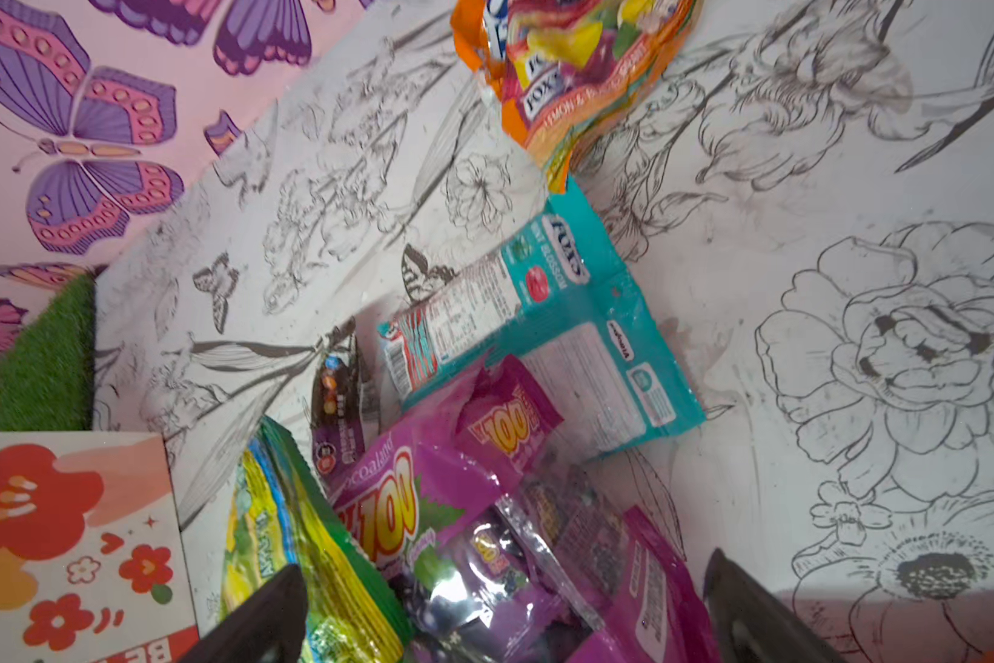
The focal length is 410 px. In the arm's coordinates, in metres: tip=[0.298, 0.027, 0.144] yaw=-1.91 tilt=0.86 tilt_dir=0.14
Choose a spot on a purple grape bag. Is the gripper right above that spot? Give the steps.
Purple grape bag: pixel (532, 566)
Spot straight below the gripper: (583, 555)
Error right in the image ≈ -0.014 m
Error up in the image ≈ -0.003 m
Image right, in the arm's axes = (cos(yaw), sin(yaw)) = (cos(-1.91), sin(-1.91)) = (-0.333, -0.943)
Image up, in the arm's axes = (-sin(yaw), cos(yaw)) = (0.943, -0.333)
Move = error right * image right + error up * image up = -0.014 * (-0.333, -0.943) + (-0.003) * (0.943, -0.333) = (0.002, 0.014) m
New position = tip + move = (0.298, 0.027) + (0.002, 0.014) = (0.300, 0.041) m
Distance to move = sqrt(0.002^2 + 0.014^2) = 0.014 m
Lined up (within 0.02 m)? 0.014 < 0.02, so yes
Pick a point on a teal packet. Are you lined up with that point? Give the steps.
Teal packet: pixel (563, 326)
Spot straight below the gripper: (583, 555)
Error right in the image ≈ -0.017 m
Error up in the image ≈ 0.093 m
Image right, in the arm's axes = (cos(yaw), sin(yaw)) = (cos(-1.91), sin(-1.91)) = (-0.333, -0.943)
Image up, in the arm's axes = (-sin(yaw), cos(yaw)) = (0.943, -0.333)
Move = error right * image right + error up * image up = -0.017 * (-0.333, -0.943) + 0.093 * (0.943, -0.333) = (0.093, -0.015) m
New position = tip + move = (0.298, 0.027) + (0.093, -0.015) = (0.391, 0.012) m
Distance to move = sqrt(0.093^2 + (-0.015)^2) = 0.094 m
Lined up (within 0.02 m)? 0.094 >= 0.02, so no
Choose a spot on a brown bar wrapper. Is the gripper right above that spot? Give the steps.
Brown bar wrapper: pixel (335, 403)
Spot straight below the gripper: (583, 555)
Error right in the image ≈ -0.181 m
Error up in the image ≈ 0.069 m
Image right, in the arm's axes = (cos(yaw), sin(yaw)) = (cos(-1.91), sin(-1.91)) = (-0.333, -0.943)
Image up, in the arm's axes = (-sin(yaw), cos(yaw)) = (0.943, -0.333)
Move = error right * image right + error up * image up = -0.181 * (-0.333, -0.943) + 0.069 * (0.943, -0.333) = (0.125, 0.148) m
New position = tip + move = (0.298, 0.027) + (0.125, 0.148) = (0.423, 0.175) m
Distance to move = sqrt(0.125^2 + 0.148^2) = 0.194 m
Lined up (within 0.02 m)? 0.194 >= 0.02, so no
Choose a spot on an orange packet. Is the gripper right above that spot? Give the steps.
Orange packet: pixel (569, 76)
Spot straight below the gripper: (583, 555)
Error right in the image ≈ -0.002 m
Error up in the image ≈ 0.211 m
Image right, in the arm's axes = (cos(yaw), sin(yaw)) = (cos(-1.91), sin(-1.91)) = (-0.333, -0.943)
Image up, in the arm's axes = (-sin(yaw), cos(yaw)) = (0.943, -0.333)
Move = error right * image right + error up * image up = -0.002 * (-0.333, -0.943) + 0.211 * (0.943, -0.333) = (0.200, -0.068) m
New position = tip + move = (0.298, 0.027) + (0.200, -0.068) = (0.498, -0.041) m
Distance to move = sqrt(0.200^2 + (-0.068)^2) = 0.211 m
Lined up (within 0.02 m)? 0.211 >= 0.02, so no
